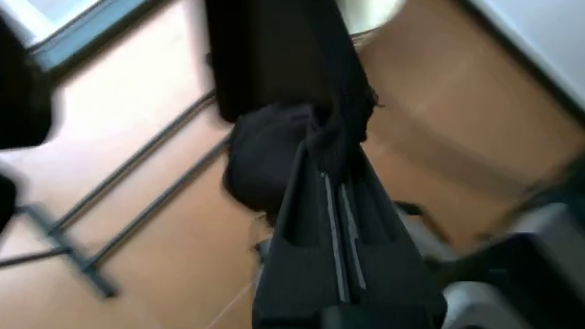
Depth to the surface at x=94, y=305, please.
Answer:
around 104.9 cm
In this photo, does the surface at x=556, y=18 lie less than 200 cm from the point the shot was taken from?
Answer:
yes
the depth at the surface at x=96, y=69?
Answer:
around 119.5 cm
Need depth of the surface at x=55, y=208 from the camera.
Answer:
around 109.5 cm
